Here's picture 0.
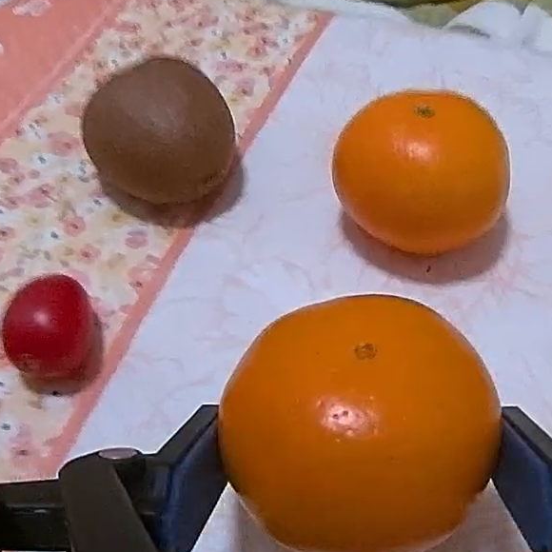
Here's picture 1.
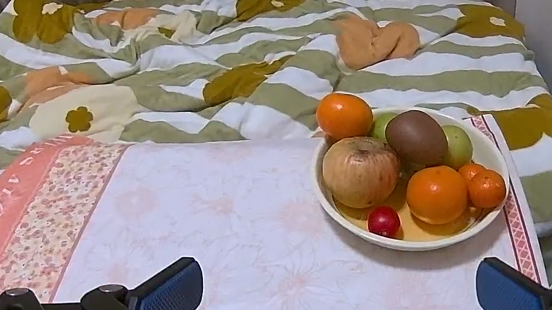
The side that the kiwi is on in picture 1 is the right.
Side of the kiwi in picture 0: left.
